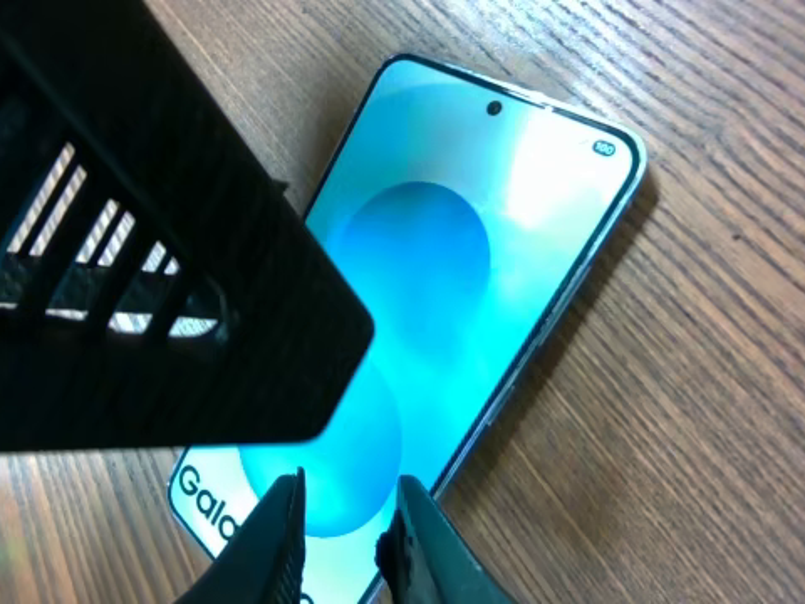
Ignoring sideways offset, the phone is ahead of the fingertips along the tool axis by 5.0cm.
Relative to the gripper, the phone is on the right.
In the wrist camera image, the vertical offset of the phone from the gripper's pointing line is 4.2cm up.
